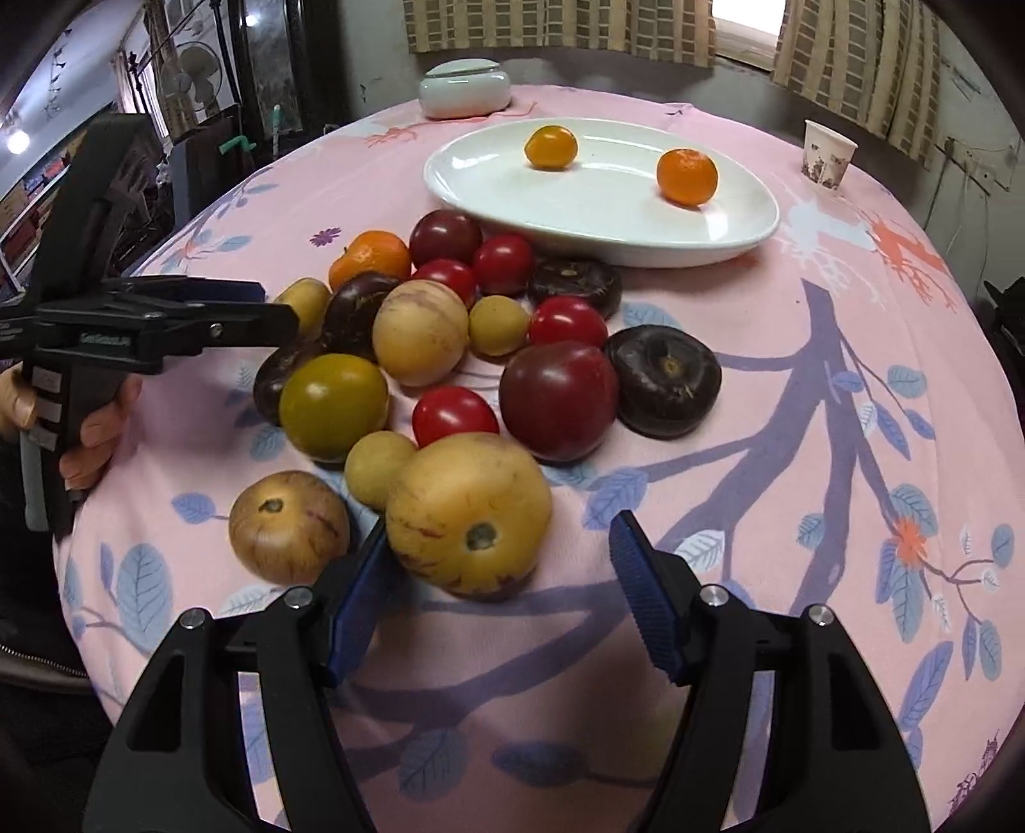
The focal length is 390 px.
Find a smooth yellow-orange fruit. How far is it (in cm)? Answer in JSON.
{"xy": [467, 516], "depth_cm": 9.4}
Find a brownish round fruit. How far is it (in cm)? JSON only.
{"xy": [286, 525], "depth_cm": 9.9}
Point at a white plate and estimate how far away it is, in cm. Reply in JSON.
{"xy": [603, 209], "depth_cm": 23.3}
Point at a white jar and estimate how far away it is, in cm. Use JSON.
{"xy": [464, 88], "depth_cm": 39.8}
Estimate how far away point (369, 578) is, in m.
0.087
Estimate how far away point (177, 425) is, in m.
0.158
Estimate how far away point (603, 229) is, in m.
0.217
